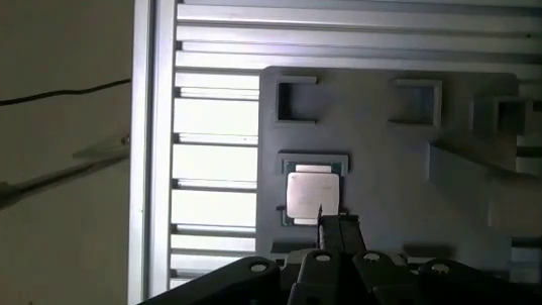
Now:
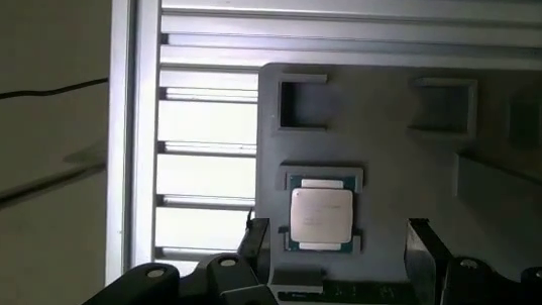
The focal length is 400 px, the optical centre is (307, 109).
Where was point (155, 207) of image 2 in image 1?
[171, 190]
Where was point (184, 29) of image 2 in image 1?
[196, 37]
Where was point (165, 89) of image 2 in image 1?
[179, 88]
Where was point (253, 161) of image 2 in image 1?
[255, 150]
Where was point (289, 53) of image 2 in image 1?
[286, 57]
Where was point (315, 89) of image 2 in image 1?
[308, 88]
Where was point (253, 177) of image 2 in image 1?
[255, 163]
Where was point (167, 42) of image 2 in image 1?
[181, 49]
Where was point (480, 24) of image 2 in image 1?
[450, 33]
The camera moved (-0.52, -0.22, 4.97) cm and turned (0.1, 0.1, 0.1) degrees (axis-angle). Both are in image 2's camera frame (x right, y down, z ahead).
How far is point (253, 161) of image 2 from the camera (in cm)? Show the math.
In image 1: (255, 150)
Lens distortion: small
With the camera's turn undone = (255, 150) rotated by (-0.1, -0.1, -0.1) degrees = (254, 151)
Disparity in y = 151 - 161 = -10 px
Pixels from centre = 151 - 109 = 42 px
Depth = (focal length * move down - pixels from centre * move ahead) / disparity = (400 * (-0.22) - 42 * 4.97) / (-10) = (-88 - 208.74) / (-10) = -296.74 / (-10) = 29.7 cm
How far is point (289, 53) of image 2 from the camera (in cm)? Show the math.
In image 1: (286, 57)
Lens distortion: small
With the camera's turn undone = (286, 57) rotated by (-0.1, -0.1, -0.1) degrees = (285, 58)
Disparity in y = 58 - 53 = 5 px, too small to triangulate
Depth by eye ≈ 29.0 cm
